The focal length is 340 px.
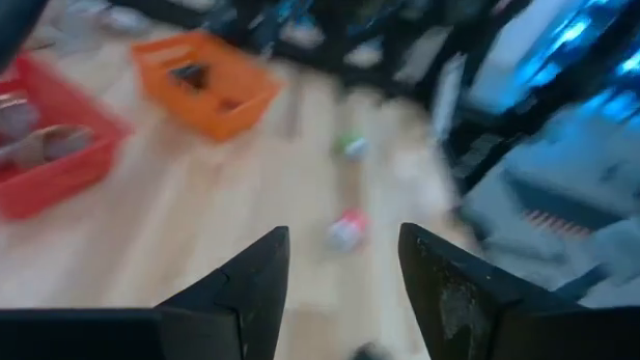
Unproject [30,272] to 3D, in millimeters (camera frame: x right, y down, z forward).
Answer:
(-211, 67, 240)

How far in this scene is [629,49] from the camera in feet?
1.862

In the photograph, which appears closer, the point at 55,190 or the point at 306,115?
the point at 55,190

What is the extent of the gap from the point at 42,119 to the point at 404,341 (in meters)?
0.412

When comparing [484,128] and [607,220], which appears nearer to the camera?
[484,128]

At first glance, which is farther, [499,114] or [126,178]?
[499,114]

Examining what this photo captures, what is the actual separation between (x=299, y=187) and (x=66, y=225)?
0.223 meters

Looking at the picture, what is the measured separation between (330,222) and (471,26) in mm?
434

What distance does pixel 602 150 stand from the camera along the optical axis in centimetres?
338.3

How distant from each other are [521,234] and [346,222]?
6.481 feet

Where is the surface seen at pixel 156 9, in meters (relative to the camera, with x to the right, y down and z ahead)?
(-0.271, -0.281, 0.550)

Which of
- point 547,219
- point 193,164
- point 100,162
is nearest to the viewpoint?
point 100,162

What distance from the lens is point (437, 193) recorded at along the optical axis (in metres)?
0.479

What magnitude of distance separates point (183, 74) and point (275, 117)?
0.131 meters

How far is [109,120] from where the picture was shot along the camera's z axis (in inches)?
11.63

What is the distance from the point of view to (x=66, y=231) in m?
0.269

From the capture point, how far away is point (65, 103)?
31.4cm

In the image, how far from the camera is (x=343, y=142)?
1.496 feet

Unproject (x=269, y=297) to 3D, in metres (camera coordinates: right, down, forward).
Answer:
(-0.012, 0.027, 0.076)

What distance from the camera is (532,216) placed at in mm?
2104

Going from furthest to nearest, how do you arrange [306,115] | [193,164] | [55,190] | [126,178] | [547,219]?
[547,219]
[306,115]
[193,164]
[126,178]
[55,190]

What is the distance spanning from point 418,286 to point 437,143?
0.530 meters

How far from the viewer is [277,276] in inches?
3.28
